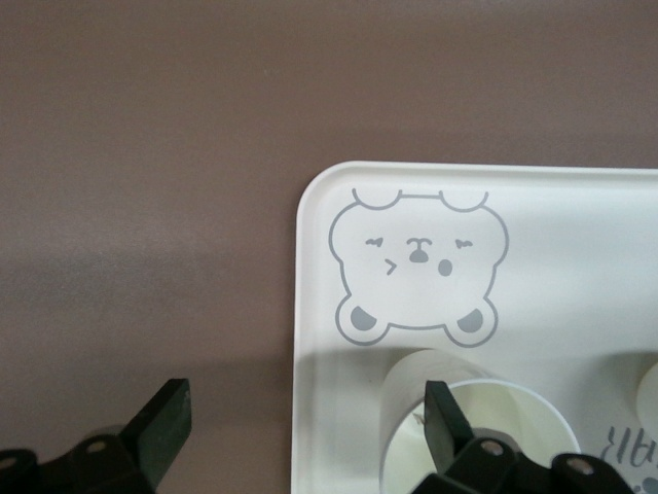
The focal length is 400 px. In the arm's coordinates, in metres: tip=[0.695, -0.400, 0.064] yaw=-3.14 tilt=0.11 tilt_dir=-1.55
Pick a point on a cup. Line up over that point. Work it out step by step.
Cup: at (499, 407)
Where the gripper would land: (315, 361)
Offset right in the picture ~ 0.101 m
Offset up in the picture ~ -0.023 m
Picture right, in the arm's axes = (cos(yaw), sin(yaw)) = (cos(-3.14), sin(-3.14)) = (-1.000, -0.002)
Picture up, in the arm's axes = (-sin(yaw), cos(yaw)) = (0.002, -1.000)
Move = offset right * picture right + offset up * picture up = 0.101 * (-1.000, -0.002) + (-0.023) * (0.002, -1.000) = (-0.101, 0.023) m
New position = tip + move = (0.695, -0.400) + (-0.101, 0.023) = (0.594, -0.377) m
Length of the move = sqrt((-0.101)**2 + 0.023**2) = 0.104 m
Lined up before moving (within 0.02 m)? 0.104 >= 0.02, so no
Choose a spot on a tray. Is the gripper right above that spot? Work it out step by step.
Tray: at (517, 270)
Where the gripper would land: (315, 361)
Offset right in the picture ~ 0.119 m
Offset up in the picture ~ 0.051 m
Picture right, in the arm's axes = (cos(yaw), sin(yaw)) = (cos(-3.14), sin(-3.14)) = (-1.000, -0.002)
Picture up, in the arm's axes = (-sin(yaw), cos(yaw)) = (0.002, -1.000)
Move = offset right * picture right + offset up * picture up = 0.119 * (-1.000, -0.002) + 0.051 * (0.002, -1.000) = (-0.119, -0.051) m
New position = tip + move = (0.695, -0.400) + (-0.119, -0.051) = (0.576, -0.451) m
Length of the move = sqrt((-0.119)**2 + (-0.051)**2) = 0.129 m
Lined up (within 0.02 m)? 0.129 >= 0.02, so no
